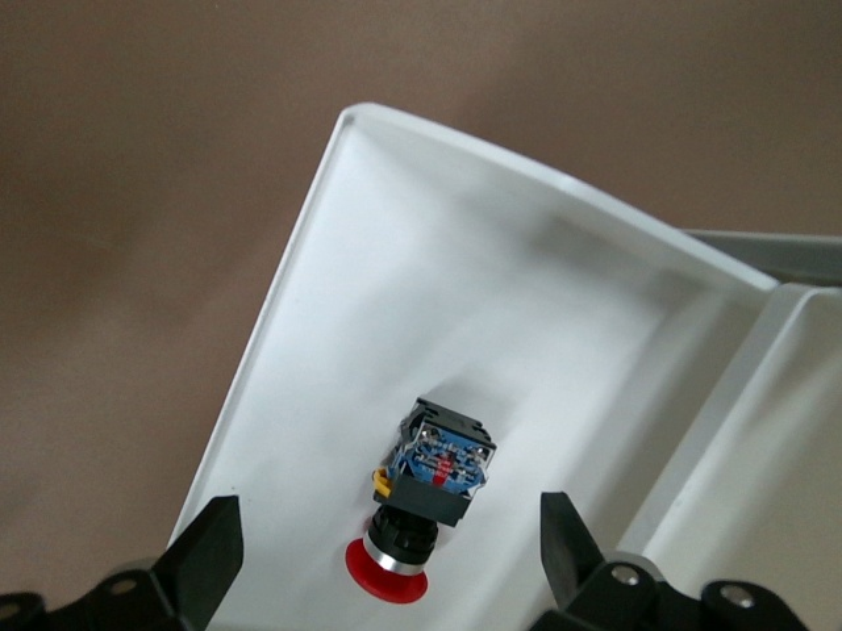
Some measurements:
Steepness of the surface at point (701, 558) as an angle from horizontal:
25 degrees
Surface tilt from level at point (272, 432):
3 degrees
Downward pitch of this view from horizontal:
76 degrees
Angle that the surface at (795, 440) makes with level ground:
45 degrees
